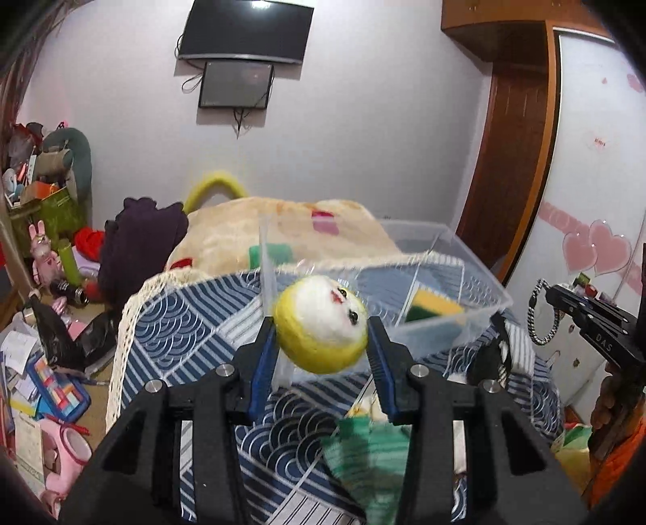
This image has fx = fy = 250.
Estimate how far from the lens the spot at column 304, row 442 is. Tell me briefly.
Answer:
Approximately 15.8 cm.
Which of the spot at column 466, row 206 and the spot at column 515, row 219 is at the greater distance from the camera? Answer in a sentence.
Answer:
I think the spot at column 466, row 206.
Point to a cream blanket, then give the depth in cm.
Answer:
column 250, row 230, 65.8 cm
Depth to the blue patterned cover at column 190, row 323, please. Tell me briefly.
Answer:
Somewhere near 22.2 cm.
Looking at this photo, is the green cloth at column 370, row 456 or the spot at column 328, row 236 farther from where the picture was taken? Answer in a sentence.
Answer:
The spot at column 328, row 236 is farther.
